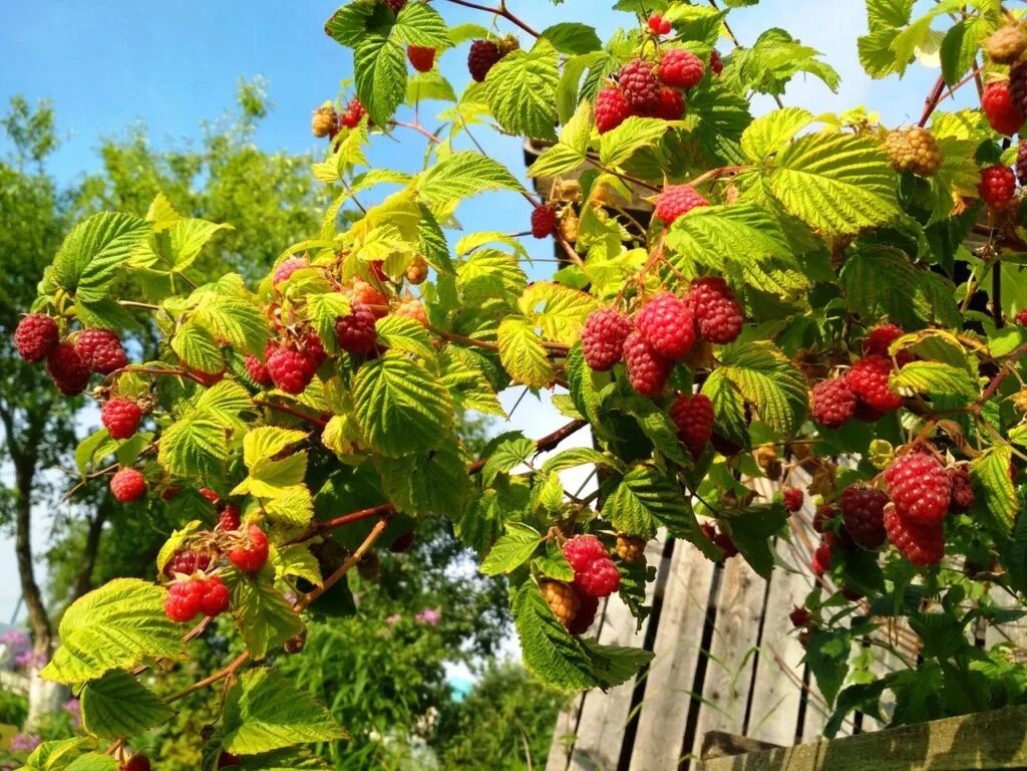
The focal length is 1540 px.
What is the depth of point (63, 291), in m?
0.605
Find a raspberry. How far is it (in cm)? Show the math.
Location: (919, 487)
Opposite edges: (900, 458), (940, 520)
Apparent size = √((940 − 900)² + (520 − 458)²) = 74 px
Real size ≈ 2.4 cm
Distance from the camera = focal length × real size / apparent size = 1540 × 2.4 / 74 = 49.9 cm
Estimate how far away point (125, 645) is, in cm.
52.1
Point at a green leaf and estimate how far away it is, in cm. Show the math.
Location: (113, 632)
Opposite edges: (42, 672), (163, 608)
Apparent size = √((163 − 42)² + (672 − 608)²) = 137 px
Real size ≈ 4.7 cm
Distance from the camera = focal length × real size / apparent size = 1540 × 4.7 / 137 = 52.8 cm
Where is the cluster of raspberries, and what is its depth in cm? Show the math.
Location: (661, 333)
Opposite edges: (586, 359), (739, 304)
Apparent size = √((739 − 586)² + (359 − 304)²) = 163 px
Real size ≈ 5.0 cm
Distance from the camera = focal length × real size / apparent size = 1540 × 5.0 / 163 = 47.2 cm
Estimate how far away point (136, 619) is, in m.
0.529
